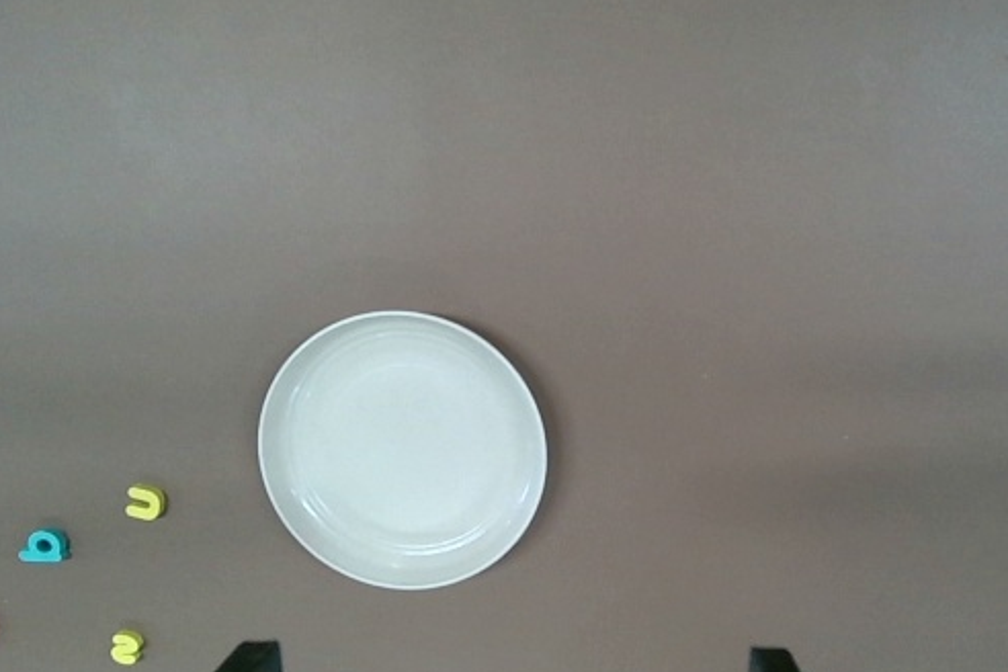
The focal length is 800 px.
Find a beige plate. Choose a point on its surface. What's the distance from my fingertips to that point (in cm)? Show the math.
Where the fingertips would meet: pixel (522, 665), depth ~ 16.4 cm
Beige plate: pixel (402, 447), depth ~ 56.1 cm
Ahead = object depth - fingertip depth = 56.1 - 16.4 = 39.7 cm
Right of the fingertips ~ -11.1 cm
Down from the fingertips ~ -0.9 cm
Total distance = sqrt(ahead**2 + right**2 + down**2) = sqrt(39.7**2 + (-11.1)**2 + (-0.9)**2) = 41.2 cm
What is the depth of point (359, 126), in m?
0.521
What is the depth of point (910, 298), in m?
0.532
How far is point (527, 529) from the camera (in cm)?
57.6
